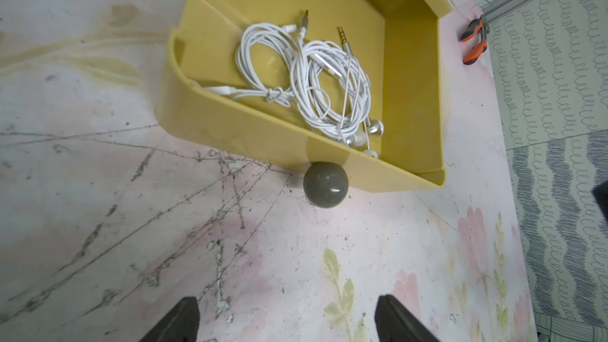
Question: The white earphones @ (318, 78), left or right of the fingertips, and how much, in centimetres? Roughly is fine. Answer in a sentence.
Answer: The left/right displacement of the white earphones @ (318, 78) relative to the tool tip is 3cm right.

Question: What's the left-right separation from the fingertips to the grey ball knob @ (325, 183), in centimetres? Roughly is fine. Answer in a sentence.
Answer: The lateral move that lines the hand up with the grey ball knob @ (325, 183) is 2cm right.

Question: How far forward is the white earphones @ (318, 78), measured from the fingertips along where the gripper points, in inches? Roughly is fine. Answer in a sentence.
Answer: Counting only the direction the gripper points, the white earphones @ (318, 78) is ahead of the jaw tips by 6in.

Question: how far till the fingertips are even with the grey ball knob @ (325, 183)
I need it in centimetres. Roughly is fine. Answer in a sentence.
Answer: The axial distance from the jaws to the grey ball knob @ (325, 183) is 6cm.

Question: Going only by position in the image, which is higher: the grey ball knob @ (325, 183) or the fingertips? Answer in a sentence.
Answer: The grey ball knob @ (325, 183) is higher in the image.

